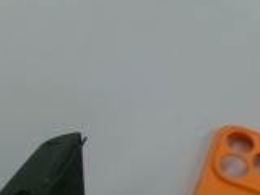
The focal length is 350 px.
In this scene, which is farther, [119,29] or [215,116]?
[119,29]

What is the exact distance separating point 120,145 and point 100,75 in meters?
0.067

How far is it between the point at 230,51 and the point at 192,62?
0.123ft

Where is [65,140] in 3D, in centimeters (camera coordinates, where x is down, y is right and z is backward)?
(1.2, -1.7, -9.5)

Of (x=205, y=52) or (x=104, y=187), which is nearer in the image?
(x=104, y=187)

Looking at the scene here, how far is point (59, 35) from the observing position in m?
0.300

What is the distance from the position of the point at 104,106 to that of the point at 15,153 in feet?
0.217

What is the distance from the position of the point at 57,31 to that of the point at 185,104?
5.01 inches

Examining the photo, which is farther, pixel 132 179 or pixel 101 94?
pixel 101 94

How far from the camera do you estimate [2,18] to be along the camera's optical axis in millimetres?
312

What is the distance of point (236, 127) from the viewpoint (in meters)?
0.219

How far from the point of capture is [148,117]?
0.239m

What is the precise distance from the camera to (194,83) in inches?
10.41

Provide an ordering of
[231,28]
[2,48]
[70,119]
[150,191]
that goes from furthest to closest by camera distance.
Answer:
1. [231,28]
2. [2,48]
3. [70,119]
4. [150,191]

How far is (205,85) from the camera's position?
26.4cm

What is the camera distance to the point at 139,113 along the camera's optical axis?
24.2 centimetres

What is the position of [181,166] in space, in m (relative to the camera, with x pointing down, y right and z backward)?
(0.042, 0.031, -0.212)

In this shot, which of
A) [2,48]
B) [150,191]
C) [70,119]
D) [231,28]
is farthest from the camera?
[231,28]

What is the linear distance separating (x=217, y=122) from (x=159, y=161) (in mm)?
53

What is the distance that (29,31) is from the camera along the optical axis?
0.988 feet

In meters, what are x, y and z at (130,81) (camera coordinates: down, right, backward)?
(-0.011, 0.001, -0.264)

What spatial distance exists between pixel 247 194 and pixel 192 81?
0.337ft

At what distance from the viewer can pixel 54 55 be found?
281mm
